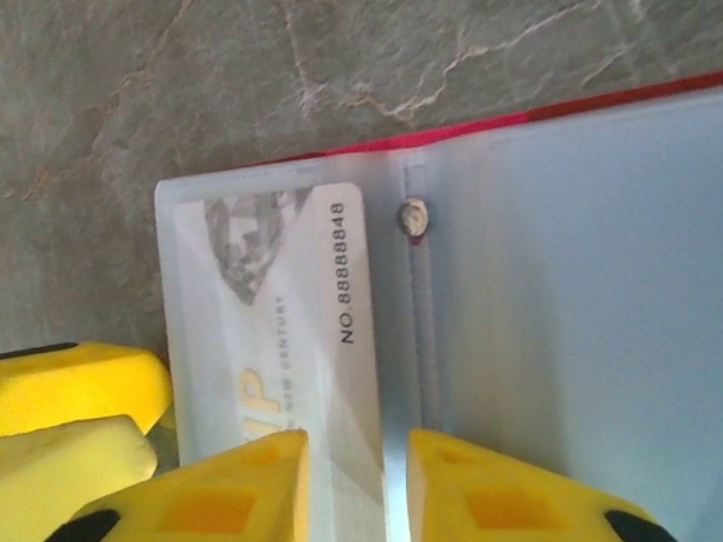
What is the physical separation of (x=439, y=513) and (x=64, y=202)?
7.36 inches

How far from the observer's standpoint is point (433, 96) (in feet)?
0.299

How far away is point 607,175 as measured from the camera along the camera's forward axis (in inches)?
2.66

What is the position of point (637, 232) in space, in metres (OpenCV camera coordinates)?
(0.034, -0.005, 0.066)

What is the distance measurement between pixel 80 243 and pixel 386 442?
0.493 ft

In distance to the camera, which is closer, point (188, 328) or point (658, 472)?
point (658, 472)

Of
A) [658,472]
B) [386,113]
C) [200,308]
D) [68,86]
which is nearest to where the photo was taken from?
[658,472]

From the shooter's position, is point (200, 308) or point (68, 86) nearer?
point (200, 308)

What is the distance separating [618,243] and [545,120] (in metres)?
0.022

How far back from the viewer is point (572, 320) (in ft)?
0.236

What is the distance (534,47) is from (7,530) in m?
0.119

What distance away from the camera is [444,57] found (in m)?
0.089

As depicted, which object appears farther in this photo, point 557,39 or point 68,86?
point 68,86

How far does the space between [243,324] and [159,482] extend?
4.3 centimetres

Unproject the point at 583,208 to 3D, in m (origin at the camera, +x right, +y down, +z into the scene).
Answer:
(0.029, -0.008, 0.070)

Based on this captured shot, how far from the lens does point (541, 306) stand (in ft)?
0.245

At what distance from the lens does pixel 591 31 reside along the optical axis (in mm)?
74

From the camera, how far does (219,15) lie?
0.415ft

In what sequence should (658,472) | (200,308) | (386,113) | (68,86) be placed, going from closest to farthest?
(658,472), (386,113), (200,308), (68,86)

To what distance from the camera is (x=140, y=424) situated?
15.1cm

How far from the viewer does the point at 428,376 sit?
3.54 inches

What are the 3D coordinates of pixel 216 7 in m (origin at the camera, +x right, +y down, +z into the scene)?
(-0.036, -0.065, 0.126)

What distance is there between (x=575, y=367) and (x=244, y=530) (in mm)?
48
